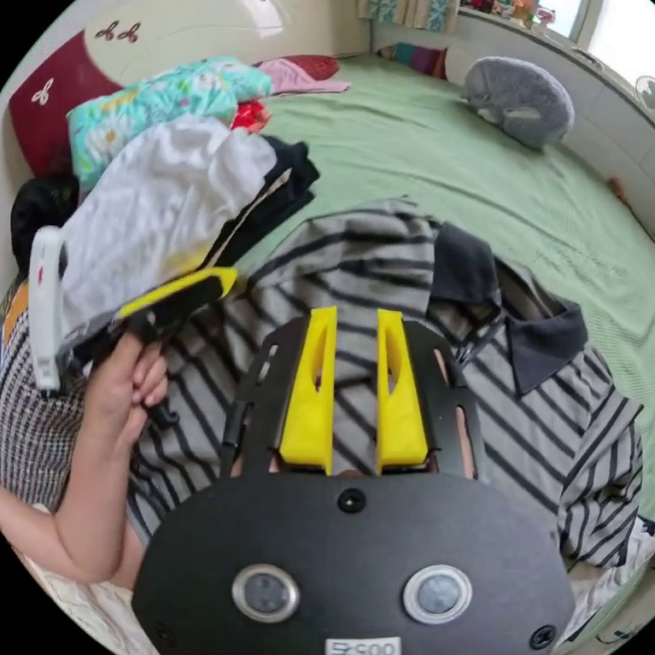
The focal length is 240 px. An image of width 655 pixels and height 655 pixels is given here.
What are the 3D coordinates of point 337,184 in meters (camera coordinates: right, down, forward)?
(0.011, -0.228, 0.340)

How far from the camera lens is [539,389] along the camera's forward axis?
0.206m

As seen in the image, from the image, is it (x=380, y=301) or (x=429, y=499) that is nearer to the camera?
(x=429, y=499)

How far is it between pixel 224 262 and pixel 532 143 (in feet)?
3.009

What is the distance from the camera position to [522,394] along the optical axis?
0.682 ft

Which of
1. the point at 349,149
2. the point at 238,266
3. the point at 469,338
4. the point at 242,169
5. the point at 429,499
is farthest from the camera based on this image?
the point at 349,149

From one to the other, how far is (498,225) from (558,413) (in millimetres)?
301

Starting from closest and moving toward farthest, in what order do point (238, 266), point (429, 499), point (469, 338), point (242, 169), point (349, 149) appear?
point (429, 499) < point (242, 169) < point (469, 338) < point (238, 266) < point (349, 149)

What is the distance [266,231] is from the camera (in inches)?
11.93

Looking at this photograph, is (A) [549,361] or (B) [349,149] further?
(B) [349,149]

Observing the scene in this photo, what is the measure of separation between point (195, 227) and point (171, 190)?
64mm

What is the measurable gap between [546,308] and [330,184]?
1.192 ft

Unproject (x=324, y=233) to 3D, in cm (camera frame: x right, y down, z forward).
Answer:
(-0.5, -10.1, 24.6)

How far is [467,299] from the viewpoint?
22.4cm

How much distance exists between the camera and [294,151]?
0.229 meters

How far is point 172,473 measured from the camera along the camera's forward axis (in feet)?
0.723

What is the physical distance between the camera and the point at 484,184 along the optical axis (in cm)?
34.4

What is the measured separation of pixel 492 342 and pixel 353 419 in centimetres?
17.9

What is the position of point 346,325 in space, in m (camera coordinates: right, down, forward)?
(0.019, -0.002, 0.249)

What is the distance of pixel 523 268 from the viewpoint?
225 millimetres

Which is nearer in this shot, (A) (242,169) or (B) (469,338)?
(A) (242,169)

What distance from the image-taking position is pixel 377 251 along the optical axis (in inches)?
9.69

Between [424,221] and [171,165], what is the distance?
0.306 metres
